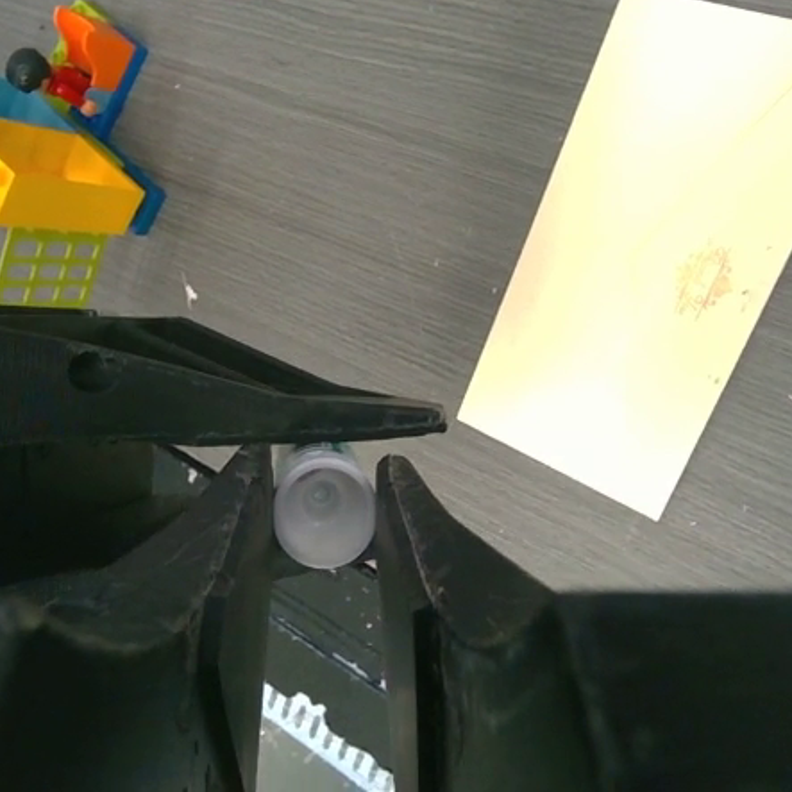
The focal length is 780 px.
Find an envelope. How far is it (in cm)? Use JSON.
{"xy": [726, 90], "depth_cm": 32.9}
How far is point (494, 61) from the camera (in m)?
0.377
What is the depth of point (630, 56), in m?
0.346
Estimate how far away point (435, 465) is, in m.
0.417
